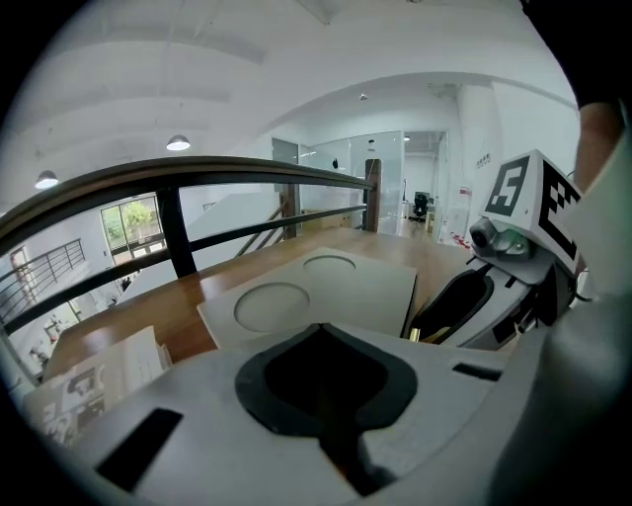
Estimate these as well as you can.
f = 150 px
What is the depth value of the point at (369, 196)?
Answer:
5.1 feet
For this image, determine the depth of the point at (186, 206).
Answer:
17.3 feet
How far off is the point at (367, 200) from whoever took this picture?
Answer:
4.8 feet
